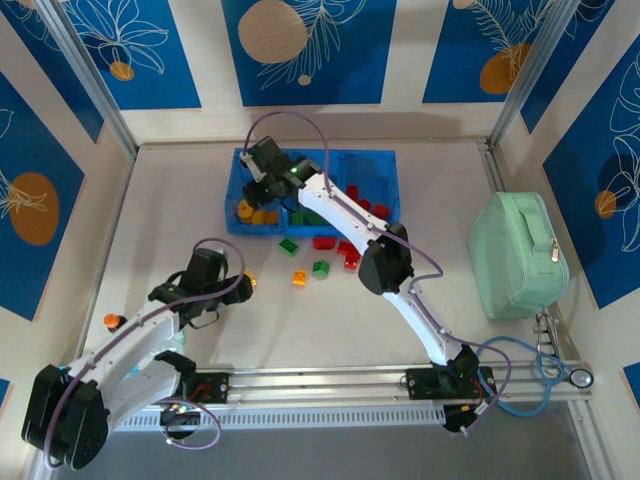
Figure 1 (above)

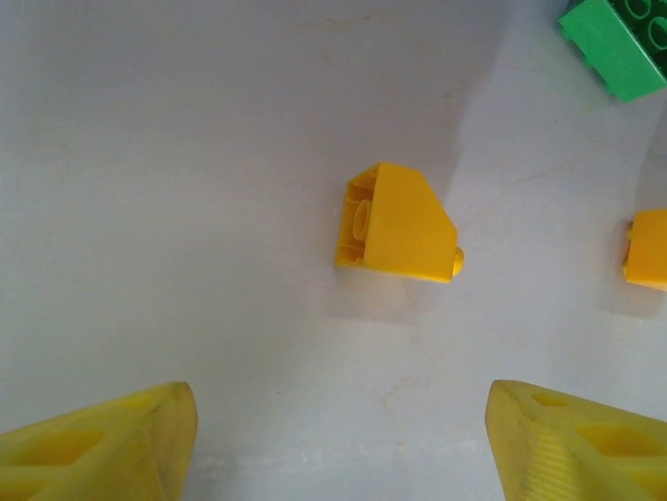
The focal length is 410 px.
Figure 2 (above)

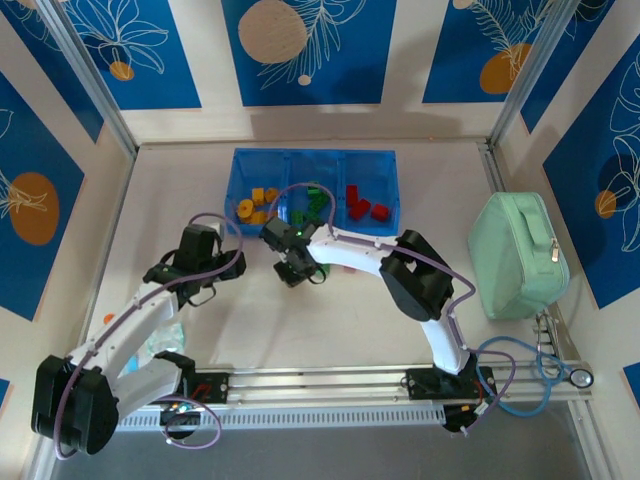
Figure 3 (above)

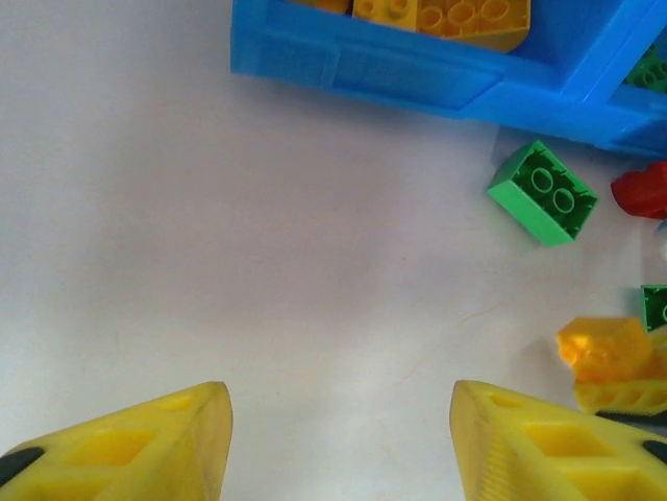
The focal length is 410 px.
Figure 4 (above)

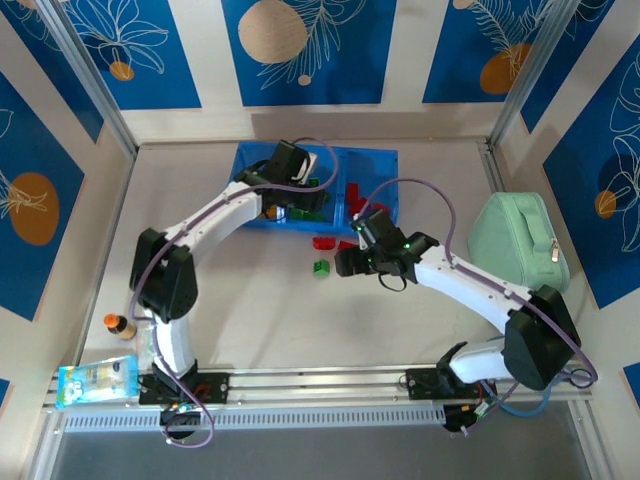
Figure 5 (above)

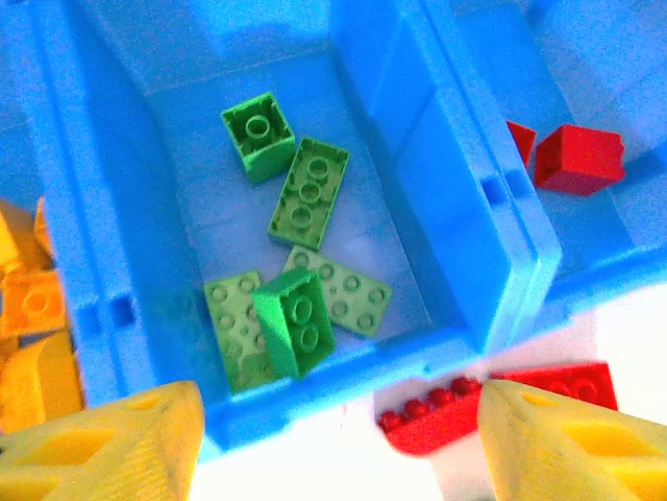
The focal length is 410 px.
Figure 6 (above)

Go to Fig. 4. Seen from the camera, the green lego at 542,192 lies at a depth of 0.21 m.
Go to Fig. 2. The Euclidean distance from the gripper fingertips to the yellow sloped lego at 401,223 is 0.05 m.
